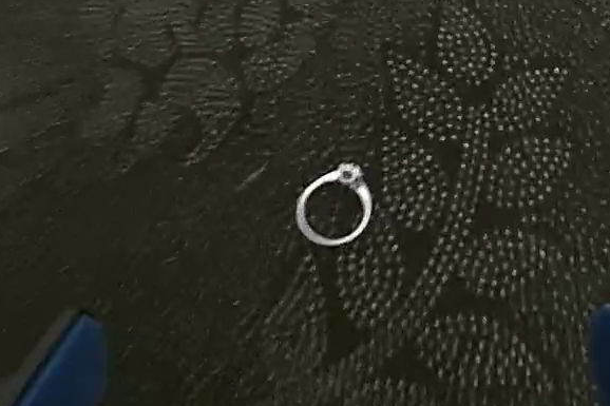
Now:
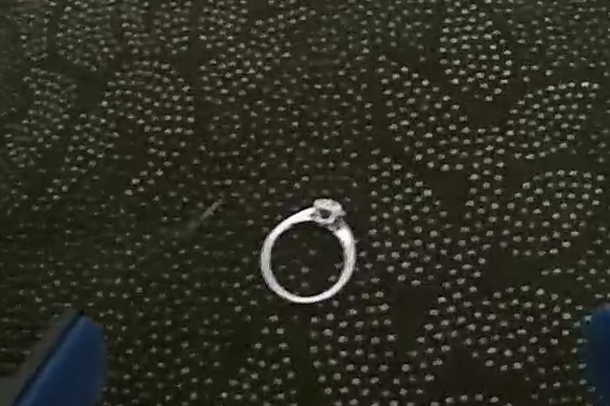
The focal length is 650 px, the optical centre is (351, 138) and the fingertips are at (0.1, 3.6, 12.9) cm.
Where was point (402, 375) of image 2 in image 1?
[410, 300]
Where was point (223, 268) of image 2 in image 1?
[266, 219]
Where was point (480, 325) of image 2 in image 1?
[472, 260]
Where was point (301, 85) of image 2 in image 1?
[325, 76]
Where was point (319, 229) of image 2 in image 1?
[343, 187]
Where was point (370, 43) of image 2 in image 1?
[381, 41]
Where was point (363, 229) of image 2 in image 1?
[377, 187]
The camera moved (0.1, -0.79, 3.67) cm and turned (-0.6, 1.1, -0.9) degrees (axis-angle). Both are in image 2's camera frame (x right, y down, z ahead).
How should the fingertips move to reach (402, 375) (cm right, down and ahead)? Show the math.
Match in image 1: (410, 300)
Lens distortion: small
With the camera's turn undone = (410, 300) rotated by (0.6, -1.1, 0.9) degrees = (395, 293)
Parallax in y = 293 − 375 = -82 px
Pixels from centre = 293 − 138 = 155 px
Depth = (focal length × move down − pixels from centre × move ahead) ÷ parallax = (650 × (-0.79) − 155 × 3.67) ÷ (-82) = (-513.5 − 568.85) ÷ (-82) = -1082.35 ÷ (-82) = 13.2 cm
Right of the camera ≈ 1.1 cm
Down from the camera ≈ 5.1 cm
Offset = (right, down, depth) − fingertips = (1.1, 5.1, 13.2) − (0.1, 3.6, 12.9) = (1.0, 1.5, 0.3) cm
Would closing now pinch that exact spot? maybe
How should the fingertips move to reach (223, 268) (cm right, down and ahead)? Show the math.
Match in image 1: (266, 219)
Lens distortion: small
With the camera's turn undone = (266, 219) rotated by (0.6, -1.1, 0.9) degrees = (252, 211)
Parallax in y = 211 − 268 = -57 px
Pixels from centre = 211 − 138 = 73 px
Depth = (focal length × move down − pixels from centre × move ahead) ÷ parallax = (650 × (-0.79) − 73 × 3.67) ÷ (-57) = (-513.5 − 267.91) ÷ (-57) = -781.41 ÷ (-57) = 13.7 cm
Right of the camera = (x − centre x) × depth ÷ focal length = (223 − 351) × 13.7 ÷ 650 = -2.7 cm
Down from the camera = (y − centre y) × depth ÷ focal length = (268 − 138) × 13.7 ÷ 650 = 2.7 cm
Offset = (right, down, depth) − fingertips = (-2.7, 2.7, 13.7) − (0.1, 3.6, 12.9) = (-2.8, -0.9, 0.8) cm
Would closing now pinch that exact spot? maybe
